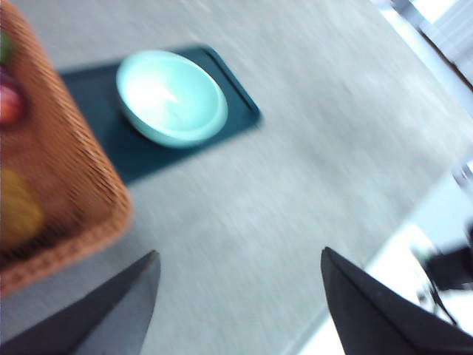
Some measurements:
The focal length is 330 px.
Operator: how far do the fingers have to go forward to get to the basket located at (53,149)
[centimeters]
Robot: 21.2 cm
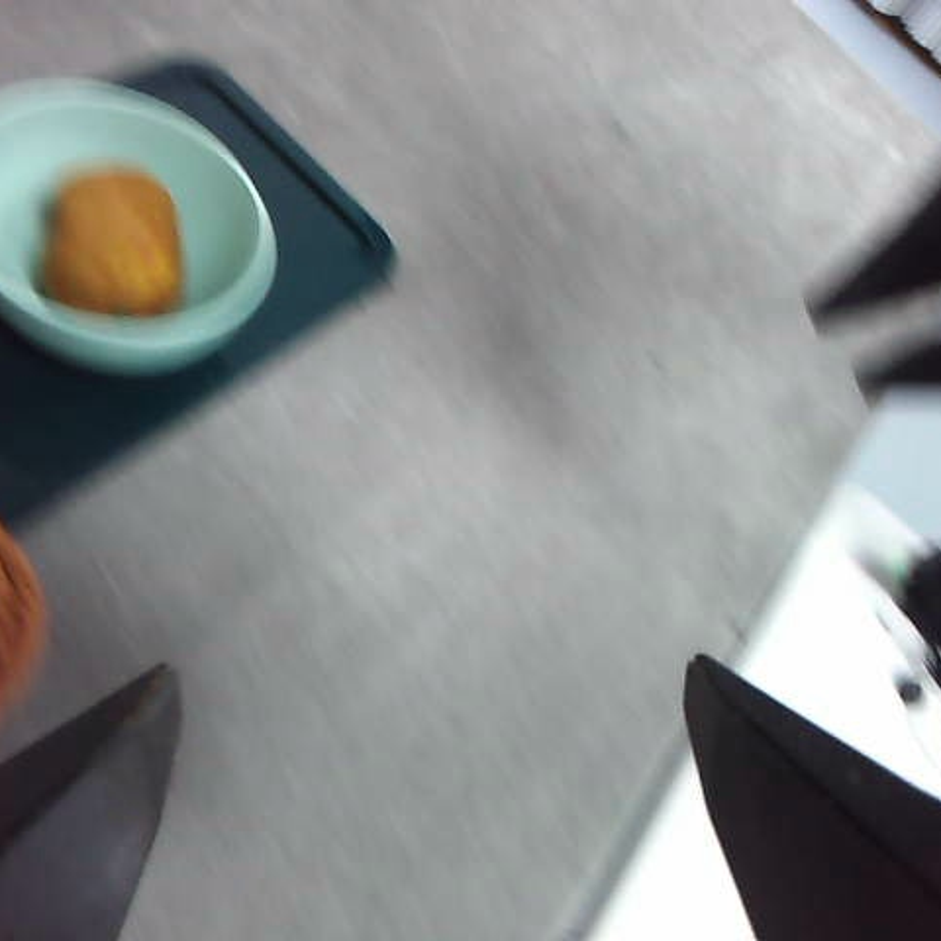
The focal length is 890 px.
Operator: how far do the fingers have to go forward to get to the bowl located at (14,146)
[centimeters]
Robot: 28.9 cm
